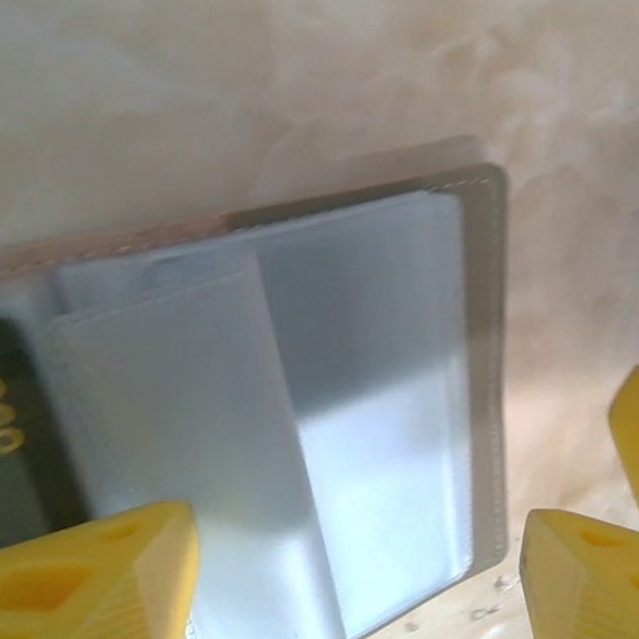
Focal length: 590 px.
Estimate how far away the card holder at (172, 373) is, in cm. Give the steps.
Physical size: about 3.7 cm
Opposite edges: (101, 509), (302, 461)
Apparent size = sqrt((302 - 101)^2 + (509 - 461)^2) = 207 px
Depth = focal length * physical size / apparent size = 590 * 3.7 / 207 = 10.5 cm
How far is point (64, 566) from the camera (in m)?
0.071
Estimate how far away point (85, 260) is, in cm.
9.3
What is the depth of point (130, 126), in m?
0.091
